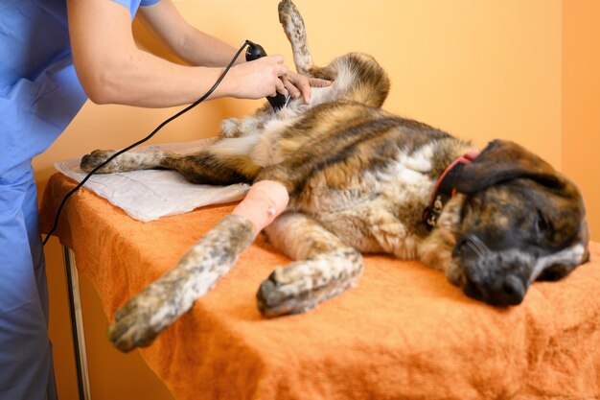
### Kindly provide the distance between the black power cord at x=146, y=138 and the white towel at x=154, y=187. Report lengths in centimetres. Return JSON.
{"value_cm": 11}

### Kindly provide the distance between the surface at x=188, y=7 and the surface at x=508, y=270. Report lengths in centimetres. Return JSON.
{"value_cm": 108}

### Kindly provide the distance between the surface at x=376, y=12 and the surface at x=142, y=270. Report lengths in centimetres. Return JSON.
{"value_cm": 126}

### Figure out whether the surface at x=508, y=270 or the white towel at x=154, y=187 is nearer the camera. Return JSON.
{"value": "surface at x=508, y=270"}

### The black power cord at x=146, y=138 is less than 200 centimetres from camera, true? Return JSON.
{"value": true}

